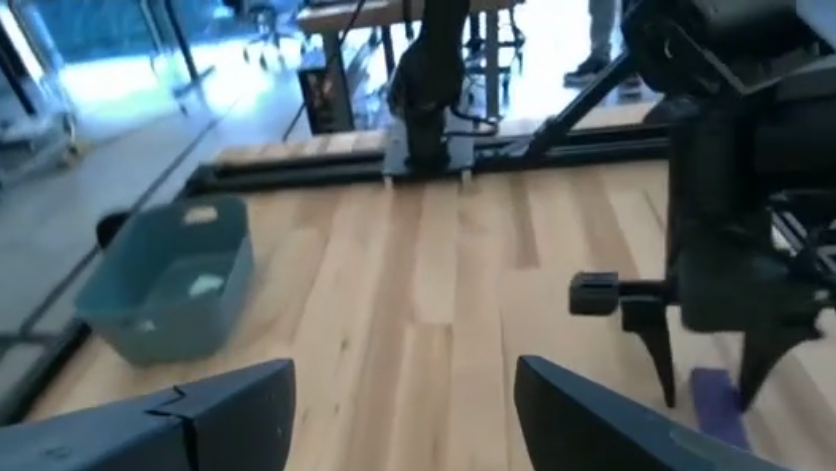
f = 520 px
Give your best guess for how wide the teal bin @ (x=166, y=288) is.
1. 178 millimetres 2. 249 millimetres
1
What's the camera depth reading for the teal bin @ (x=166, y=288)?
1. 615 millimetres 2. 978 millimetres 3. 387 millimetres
1
